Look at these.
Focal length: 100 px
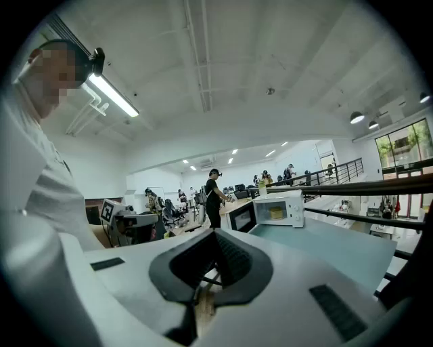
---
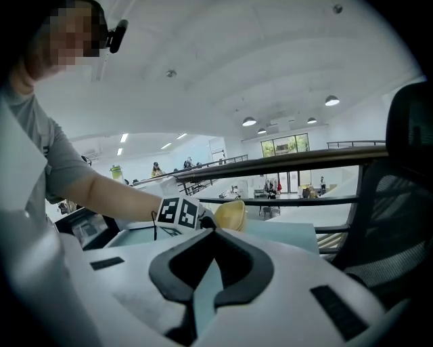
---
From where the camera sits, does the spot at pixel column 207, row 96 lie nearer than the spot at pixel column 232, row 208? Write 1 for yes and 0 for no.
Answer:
0
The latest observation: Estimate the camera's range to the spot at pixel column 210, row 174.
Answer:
Approximately 2.0 ft.
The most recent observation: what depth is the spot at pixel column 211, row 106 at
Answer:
Approximately 12.2 ft.
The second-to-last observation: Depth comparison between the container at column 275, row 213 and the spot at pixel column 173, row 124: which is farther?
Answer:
The spot at pixel column 173, row 124.
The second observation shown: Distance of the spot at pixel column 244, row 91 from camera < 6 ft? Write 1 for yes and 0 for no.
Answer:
0
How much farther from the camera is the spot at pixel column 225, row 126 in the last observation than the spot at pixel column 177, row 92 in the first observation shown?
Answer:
9.8 ft.
